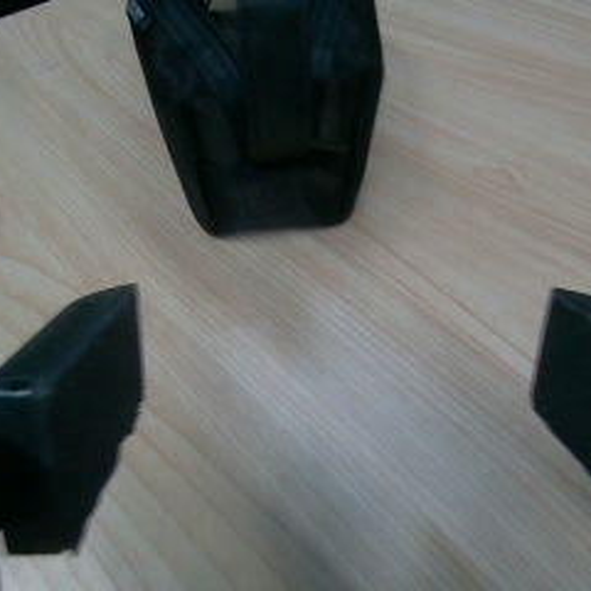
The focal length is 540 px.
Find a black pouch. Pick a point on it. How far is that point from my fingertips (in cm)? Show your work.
Where the fingertips would meet: pixel (327, 326), depth ≈ 11.2 cm
Black pouch: pixel (262, 67), depth ≈ 14.9 cm
Forward = object depth − fingertip depth = 14.9 − 11.2 = 3.7 cm
Right of the fingertips ≈ -1.5 cm
Down from the fingertips ≈ -7.0 cm
Straight-line distance = √(forward² + right² + down²) = √(3.7² + (-1.5)² + (-7.0)²) = 8.1 cm
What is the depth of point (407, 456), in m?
0.14
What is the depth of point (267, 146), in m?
0.16
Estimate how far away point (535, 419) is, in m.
0.15
